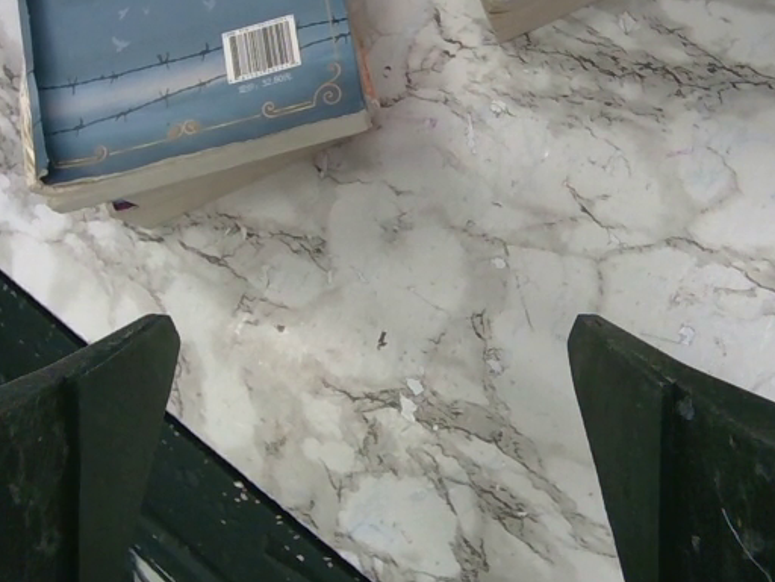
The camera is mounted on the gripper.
Lateral offset direction of the blue book at column 194, row 76 relative to the TCP: left or right? left
how far is the blue book at column 194, row 76 in front of gripper along the direction its pointing 14.0 cm
